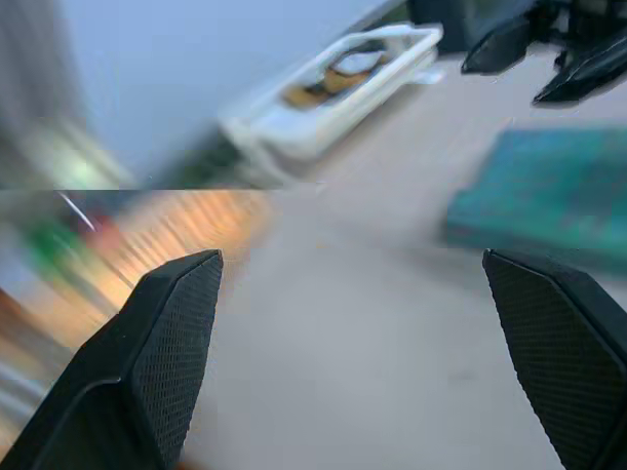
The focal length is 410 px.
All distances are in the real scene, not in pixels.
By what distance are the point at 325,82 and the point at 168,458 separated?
0.74 metres

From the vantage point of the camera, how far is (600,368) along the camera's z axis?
0.06 meters

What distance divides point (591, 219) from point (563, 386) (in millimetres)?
333

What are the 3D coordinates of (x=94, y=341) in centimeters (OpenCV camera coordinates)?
(-3.4, 1.7, 6.3)

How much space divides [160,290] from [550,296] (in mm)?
72

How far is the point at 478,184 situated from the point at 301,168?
284 mm

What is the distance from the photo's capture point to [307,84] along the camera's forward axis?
29.76 inches

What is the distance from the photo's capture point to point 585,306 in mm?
67

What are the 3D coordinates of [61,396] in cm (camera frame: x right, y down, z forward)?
(-3.5, 2.2, 5.5)

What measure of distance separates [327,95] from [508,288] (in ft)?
2.26

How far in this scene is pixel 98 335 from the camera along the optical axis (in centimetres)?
6.4

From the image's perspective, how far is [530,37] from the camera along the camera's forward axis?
0.29 metres

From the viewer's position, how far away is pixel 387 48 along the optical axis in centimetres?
67.1

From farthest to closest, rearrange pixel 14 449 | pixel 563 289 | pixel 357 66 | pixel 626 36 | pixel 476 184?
pixel 357 66 → pixel 476 184 → pixel 626 36 → pixel 563 289 → pixel 14 449

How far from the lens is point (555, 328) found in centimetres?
7.3

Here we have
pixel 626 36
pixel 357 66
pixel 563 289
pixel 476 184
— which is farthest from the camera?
pixel 357 66

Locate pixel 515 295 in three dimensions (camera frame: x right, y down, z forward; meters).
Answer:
(0.044, 0.013, 0.088)

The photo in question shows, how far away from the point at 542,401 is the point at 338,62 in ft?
2.52

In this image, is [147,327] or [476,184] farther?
[476,184]

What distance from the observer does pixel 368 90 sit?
576 mm

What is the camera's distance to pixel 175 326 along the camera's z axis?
0.236ft

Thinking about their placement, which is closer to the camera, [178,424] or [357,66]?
[178,424]

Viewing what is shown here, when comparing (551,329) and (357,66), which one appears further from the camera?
(357,66)
